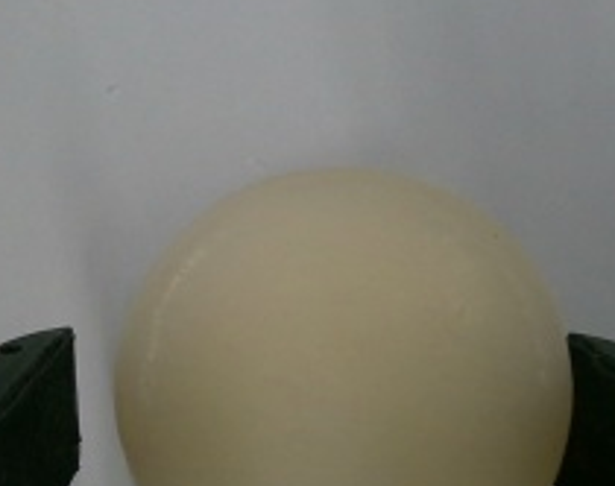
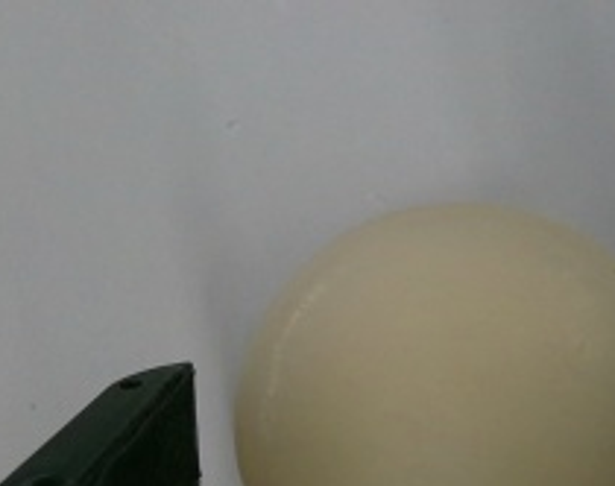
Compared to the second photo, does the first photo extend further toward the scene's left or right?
right
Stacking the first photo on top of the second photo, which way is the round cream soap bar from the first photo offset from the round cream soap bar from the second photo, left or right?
left
